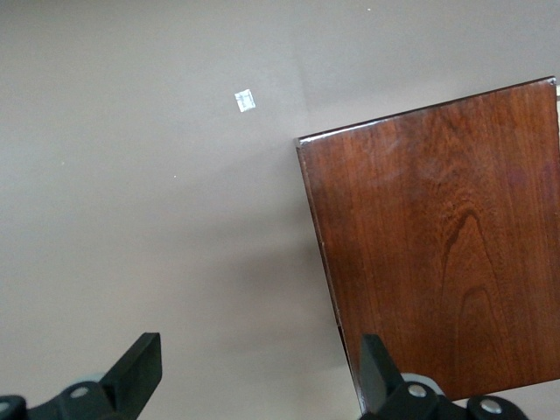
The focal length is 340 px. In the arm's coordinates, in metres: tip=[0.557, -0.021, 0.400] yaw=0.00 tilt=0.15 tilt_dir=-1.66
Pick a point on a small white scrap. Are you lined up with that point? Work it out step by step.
Small white scrap: pixel (243, 98)
Where the gripper would land: (279, 196)
Error right in the image ≈ -0.051 m
Error up in the image ≈ 0.151 m
Image right, in the arm's axes = (cos(yaw), sin(yaw)) = (cos(0.00), sin(0.00)) = (1.000, 0.000)
Image up, in the arm's axes = (-sin(yaw), cos(yaw)) = (0.000, 1.000)
Move = error right · image right + error up · image up = -0.051 · (1.000, 0.000) + 0.151 · (0.000, 1.000) = (-0.051, 0.151) m
Target = tip + move = (0.557, -0.021) + (-0.051, 0.151) = (0.506, 0.130) m
Distance to move = √((-0.051)² + 0.151²) = 0.159 m
Lined up (within 0.02 m)? 0.159 ≥ 0.02, so no
